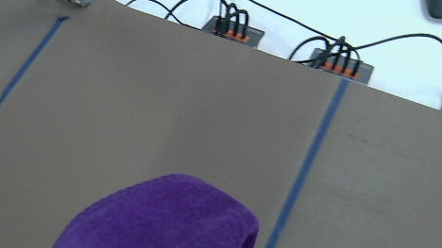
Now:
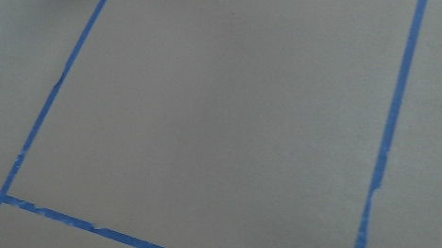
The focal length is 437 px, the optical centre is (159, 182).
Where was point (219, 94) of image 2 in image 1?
[139, 148]
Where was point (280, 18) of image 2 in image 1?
[212, 82]
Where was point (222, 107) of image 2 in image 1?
[140, 160]
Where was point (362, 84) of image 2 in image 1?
[270, 160]
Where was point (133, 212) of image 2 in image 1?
out of view
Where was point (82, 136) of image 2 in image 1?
[4, 167]
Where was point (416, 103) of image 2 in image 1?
[314, 187]
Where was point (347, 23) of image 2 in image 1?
[270, 97]
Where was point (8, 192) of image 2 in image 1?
out of view
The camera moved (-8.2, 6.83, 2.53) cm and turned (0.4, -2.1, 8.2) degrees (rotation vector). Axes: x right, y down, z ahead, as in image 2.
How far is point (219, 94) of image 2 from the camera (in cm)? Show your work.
Same point in image 1: (139, 148)
Lens distortion: small
With the camera's turn undone = (139, 148) rotated by (-0.4, 2.1, -8.2) degrees = (151, 153)
Shift in x = 151 - 219 = -68 px
Pixels from centre = 151 - 159 = -8 px
Depth = (focal length * move right - pixels from centre * move ahead) / shift = (437 * (-8.2) - (-8) * 2.53) / (-68) = (-3583.4 - (-20.24)) / (-68) = -3563.16 / (-68) = 52.4 cm
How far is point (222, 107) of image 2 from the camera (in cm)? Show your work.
Same point in image 1: (140, 160)
Lens distortion: small
With the camera's turn undone = (140, 160) rotated by (-0.4, 2.1, -8.2) degrees = (153, 165)
Shift in x = 153 - 222 = -69 px
Pixels from centre = 153 - 159 = -6 px
Depth = (focal length * move right - pixels from centre * move ahead) / shift = (437 * (-8.2) - (-6) * 2.53) / (-69) = (-3583.4 - (-15.18)) / (-69) = -3568.22 / (-69) = 51.7 cm
